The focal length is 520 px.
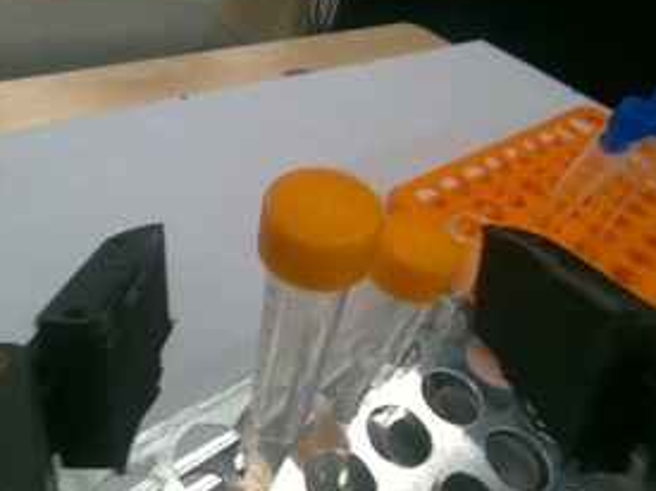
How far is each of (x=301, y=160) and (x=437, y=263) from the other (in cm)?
25.8

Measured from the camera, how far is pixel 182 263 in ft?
0.885

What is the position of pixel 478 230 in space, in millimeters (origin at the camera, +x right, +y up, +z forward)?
(75, 8, 272)

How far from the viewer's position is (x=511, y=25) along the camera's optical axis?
1248mm

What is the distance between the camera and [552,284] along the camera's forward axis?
9.0 cm

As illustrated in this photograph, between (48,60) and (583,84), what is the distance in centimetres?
157.4

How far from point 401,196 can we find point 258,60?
31.0 centimetres

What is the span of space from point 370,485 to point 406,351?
0.047 metres

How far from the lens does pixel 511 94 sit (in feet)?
1.739

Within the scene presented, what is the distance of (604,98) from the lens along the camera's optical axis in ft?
3.725

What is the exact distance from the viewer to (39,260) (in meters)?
0.246

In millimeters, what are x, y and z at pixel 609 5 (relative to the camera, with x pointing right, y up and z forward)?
(546, 469, 1083)

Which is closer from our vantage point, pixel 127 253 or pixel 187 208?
pixel 127 253

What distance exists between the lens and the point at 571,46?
115.9 cm

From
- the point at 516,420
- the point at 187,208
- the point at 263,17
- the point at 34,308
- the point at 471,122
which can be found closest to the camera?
the point at 516,420

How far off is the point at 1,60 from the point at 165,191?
1.690m

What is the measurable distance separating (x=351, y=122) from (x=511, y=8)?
1011 mm

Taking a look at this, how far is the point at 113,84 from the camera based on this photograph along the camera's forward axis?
42.2cm

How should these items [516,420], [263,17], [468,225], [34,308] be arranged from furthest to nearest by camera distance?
[263,17], [468,225], [34,308], [516,420]

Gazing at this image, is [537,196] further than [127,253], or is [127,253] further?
[537,196]

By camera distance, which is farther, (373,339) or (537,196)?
(537,196)

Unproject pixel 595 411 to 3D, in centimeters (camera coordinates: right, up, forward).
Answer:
(3.9, -2.5, 8.1)

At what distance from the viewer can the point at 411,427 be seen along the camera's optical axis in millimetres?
147
